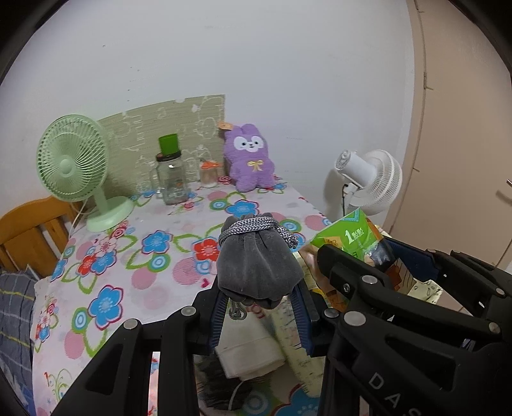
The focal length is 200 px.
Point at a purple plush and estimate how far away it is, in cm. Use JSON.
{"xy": [246, 150], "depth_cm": 54.5}
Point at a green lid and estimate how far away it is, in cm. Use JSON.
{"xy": [169, 146], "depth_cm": 43.6}
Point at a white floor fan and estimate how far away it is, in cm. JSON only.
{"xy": [374, 175], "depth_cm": 66.2}
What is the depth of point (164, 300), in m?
0.274
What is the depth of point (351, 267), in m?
0.089
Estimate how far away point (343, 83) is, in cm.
60.4
